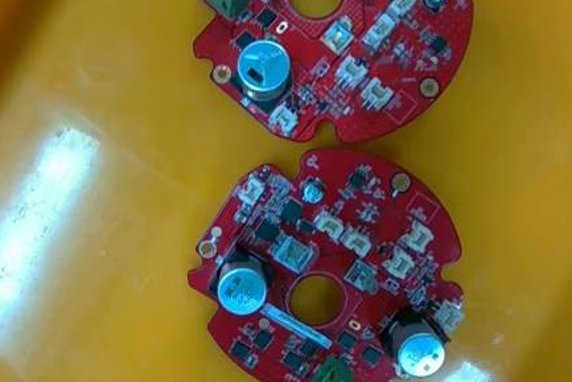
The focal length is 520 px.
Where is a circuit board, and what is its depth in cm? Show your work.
Location: (385, 239)
Opposite edges: (263, 380), (403, 170)
Span in the image = sqrt((403 - 263)^2 + (380 - 170)^2) = 252 px
True span ≈ 8.9 cm
Depth = focal length * true span / span in the image = 520 * 8.9 / 252 = 18.4 cm
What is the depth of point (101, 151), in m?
0.179
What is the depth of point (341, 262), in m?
0.178
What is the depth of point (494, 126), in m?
0.190
